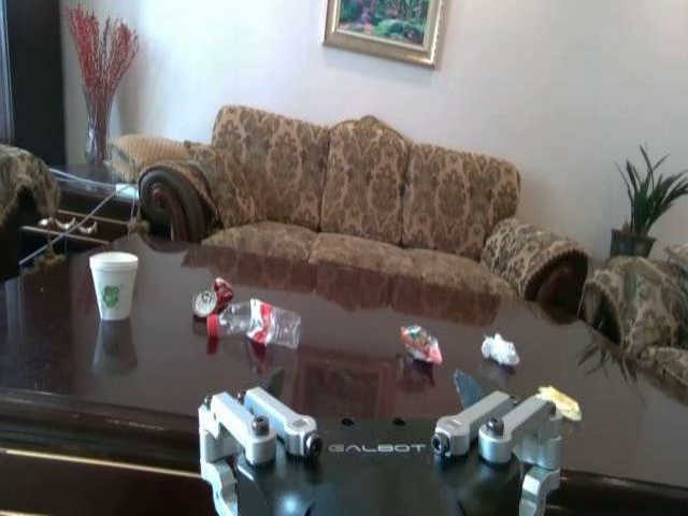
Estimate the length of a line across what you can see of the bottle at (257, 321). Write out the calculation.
True size ≈ 18.2 cm
Edges: (216, 315), (300, 328)
Apparent size = sqrt((300 - 216)^2 + (328 - 315)^2) = 85 px
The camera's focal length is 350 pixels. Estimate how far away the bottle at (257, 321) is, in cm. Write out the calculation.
Depth = focal length * true size / apparent size = 350 * 18.2 / 85 = 74.9 cm
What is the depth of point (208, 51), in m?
2.40
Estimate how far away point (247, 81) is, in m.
2.44
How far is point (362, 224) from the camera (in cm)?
224.5
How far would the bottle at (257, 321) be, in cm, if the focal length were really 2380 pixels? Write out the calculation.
Depth = focal length * true size / apparent size = 2380 * 18.2 / 85 = 509.6 cm
